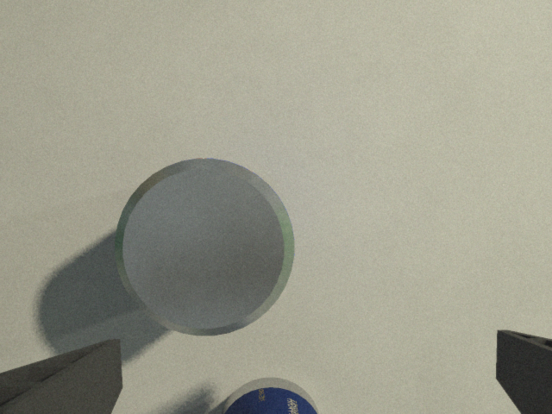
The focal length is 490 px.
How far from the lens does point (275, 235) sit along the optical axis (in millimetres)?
177

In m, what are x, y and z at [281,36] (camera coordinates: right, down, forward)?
(0.003, -0.102, 0.293)

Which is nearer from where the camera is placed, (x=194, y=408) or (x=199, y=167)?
(x=199, y=167)

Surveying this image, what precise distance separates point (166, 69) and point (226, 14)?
0.048m

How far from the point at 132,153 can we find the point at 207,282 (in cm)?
14.5

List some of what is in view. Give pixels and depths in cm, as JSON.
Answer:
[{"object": "can", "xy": [204, 247], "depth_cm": 17.7}]

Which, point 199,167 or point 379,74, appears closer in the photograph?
point 199,167

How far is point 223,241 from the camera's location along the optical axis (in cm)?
17.7

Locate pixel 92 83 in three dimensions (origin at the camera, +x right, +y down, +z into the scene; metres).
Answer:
(-0.109, -0.073, 0.291)

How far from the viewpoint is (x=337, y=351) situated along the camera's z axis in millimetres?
305

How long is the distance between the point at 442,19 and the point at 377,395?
23.4cm

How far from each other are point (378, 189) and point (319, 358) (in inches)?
4.37

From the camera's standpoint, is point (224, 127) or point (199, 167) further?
point (224, 127)

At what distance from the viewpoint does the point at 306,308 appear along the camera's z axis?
0.303 metres

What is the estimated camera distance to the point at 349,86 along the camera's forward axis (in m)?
0.296

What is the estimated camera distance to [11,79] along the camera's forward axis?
0.289 m

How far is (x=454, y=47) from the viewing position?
0.297 meters

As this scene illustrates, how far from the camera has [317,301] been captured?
0.303 m
